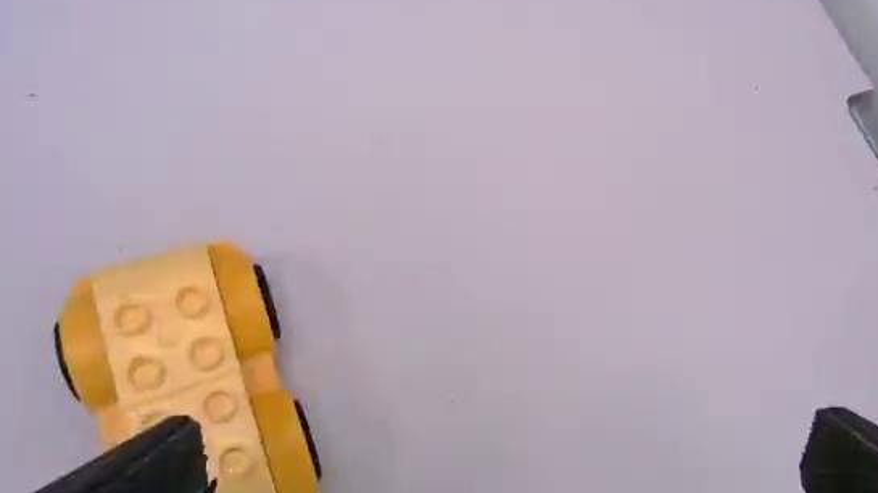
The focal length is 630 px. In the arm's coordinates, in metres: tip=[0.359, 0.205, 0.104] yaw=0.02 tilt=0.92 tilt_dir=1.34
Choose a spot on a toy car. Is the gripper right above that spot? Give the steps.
Toy car: pixel (168, 334)
Where the gripper would land: (388, 479)
Gap right in the image ≈ -0.069 m
Gap up in the image ≈ 0.036 m
Image right, in the arm's axes = (cos(yaw), sin(yaw)) = (cos(0.02), sin(0.02)) = (1.000, 0.020)
Image up, in the arm's axes = (-sin(yaw), cos(yaw)) = (-0.020, 1.000)
Move = gap right × image right + gap up × image up = -0.069 × (1.000, 0.020) + 0.036 × (-0.020, 1.000) = (-0.070, 0.035) m
Goal = tip + move = (0.359, 0.205) + (-0.070, 0.035) = (0.289, 0.240) m
Distance to move = √((-0.070)² + 0.035²) = 0.078 m
Lined up (within 0.02 m)? 0.078 ≥ 0.02, so no
